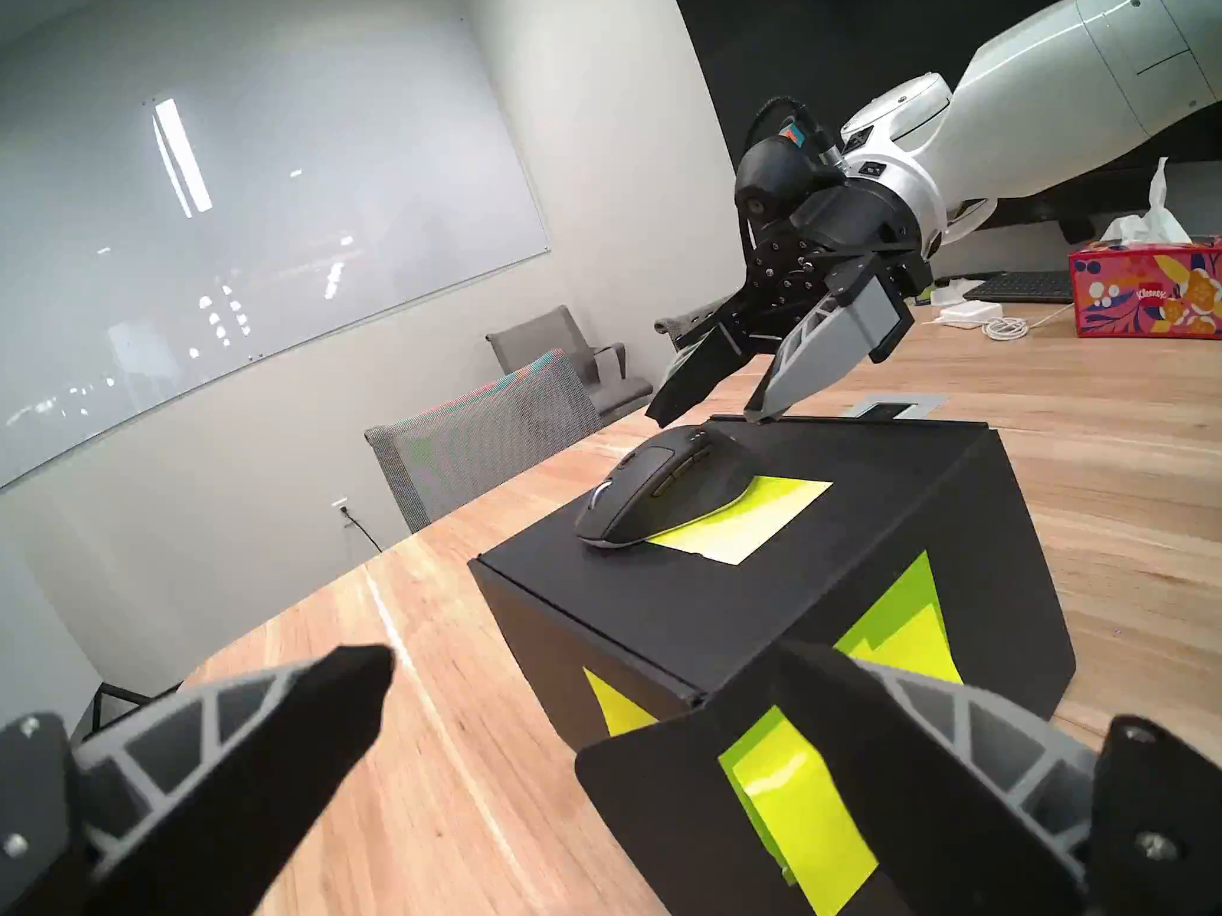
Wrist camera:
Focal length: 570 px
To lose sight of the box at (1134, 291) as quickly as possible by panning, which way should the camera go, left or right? left
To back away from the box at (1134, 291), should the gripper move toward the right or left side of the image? left
